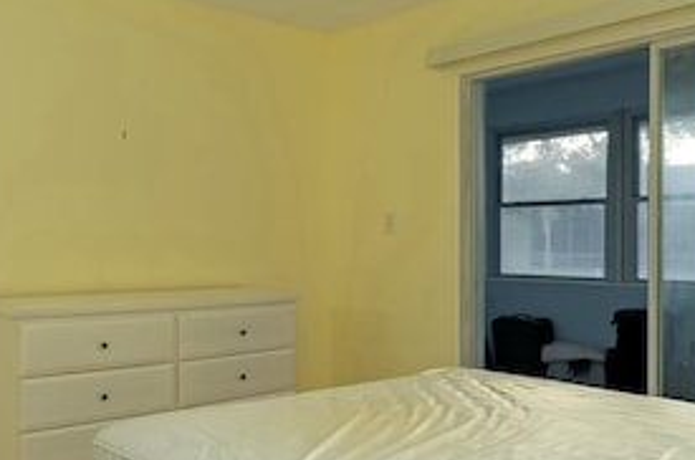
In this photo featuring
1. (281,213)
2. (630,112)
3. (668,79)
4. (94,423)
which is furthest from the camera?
(630,112)

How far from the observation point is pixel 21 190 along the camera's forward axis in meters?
3.16

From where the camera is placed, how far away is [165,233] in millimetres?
3735

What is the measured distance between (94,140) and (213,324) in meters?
1.06

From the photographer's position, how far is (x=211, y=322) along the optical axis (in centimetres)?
330

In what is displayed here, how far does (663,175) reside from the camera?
342 centimetres

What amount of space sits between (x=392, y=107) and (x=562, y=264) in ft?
7.84

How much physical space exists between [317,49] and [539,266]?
8.79 ft

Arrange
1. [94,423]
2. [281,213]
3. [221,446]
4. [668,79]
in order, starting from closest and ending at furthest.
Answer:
[221,446] < [94,423] < [668,79] < [281,213]

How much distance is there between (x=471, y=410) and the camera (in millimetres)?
1986

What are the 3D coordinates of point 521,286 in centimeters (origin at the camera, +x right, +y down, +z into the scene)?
(133, 46, 626)

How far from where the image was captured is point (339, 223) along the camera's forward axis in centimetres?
455

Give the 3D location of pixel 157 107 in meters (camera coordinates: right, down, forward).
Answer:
(-0.99, -0.63, 3.71)

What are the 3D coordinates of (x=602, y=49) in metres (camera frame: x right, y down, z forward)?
(1.07, -0.78, 3.52)

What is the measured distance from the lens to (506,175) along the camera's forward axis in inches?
252

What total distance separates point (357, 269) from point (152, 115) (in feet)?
5.01

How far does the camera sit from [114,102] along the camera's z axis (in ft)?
11.6

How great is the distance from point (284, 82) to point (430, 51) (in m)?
0.87

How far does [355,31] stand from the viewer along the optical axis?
14.8 ft

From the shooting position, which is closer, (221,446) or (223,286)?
(221,446)

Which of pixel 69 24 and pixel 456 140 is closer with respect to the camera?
pixel 69 24

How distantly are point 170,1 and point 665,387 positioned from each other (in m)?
2.92

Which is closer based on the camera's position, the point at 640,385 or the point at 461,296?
the point at 461,296
